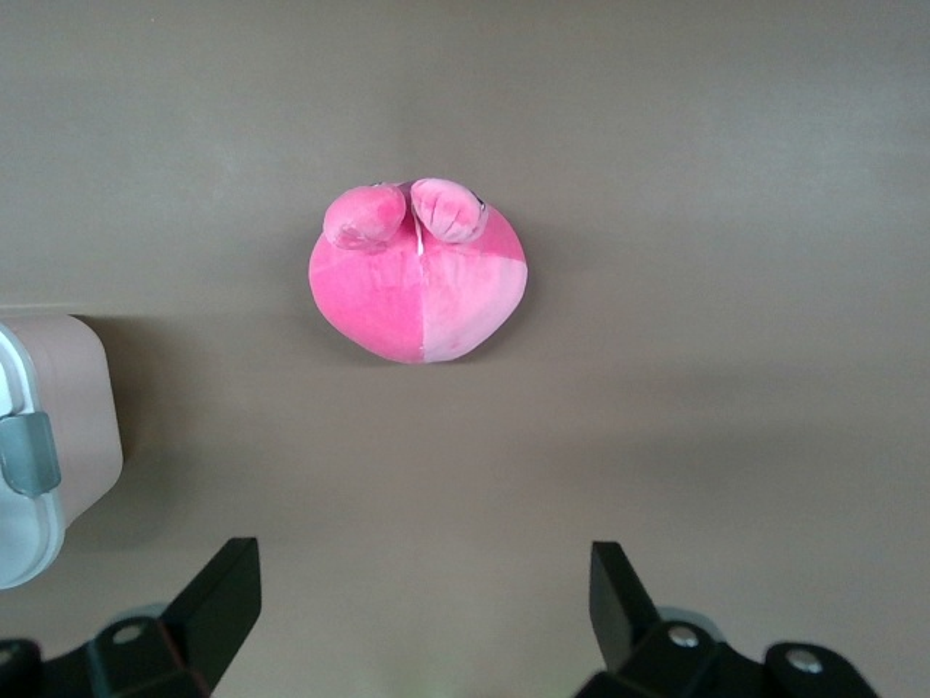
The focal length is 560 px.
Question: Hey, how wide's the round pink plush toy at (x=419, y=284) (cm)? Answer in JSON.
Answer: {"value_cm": 18.4}

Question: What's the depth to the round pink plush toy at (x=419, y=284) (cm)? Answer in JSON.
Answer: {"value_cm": 41.7}

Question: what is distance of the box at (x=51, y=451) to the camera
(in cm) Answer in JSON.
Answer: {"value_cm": 44.2}

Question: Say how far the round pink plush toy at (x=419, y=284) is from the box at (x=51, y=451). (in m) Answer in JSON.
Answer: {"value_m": 0.323}

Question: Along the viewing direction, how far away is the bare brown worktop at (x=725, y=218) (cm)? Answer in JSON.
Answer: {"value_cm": 55.3}

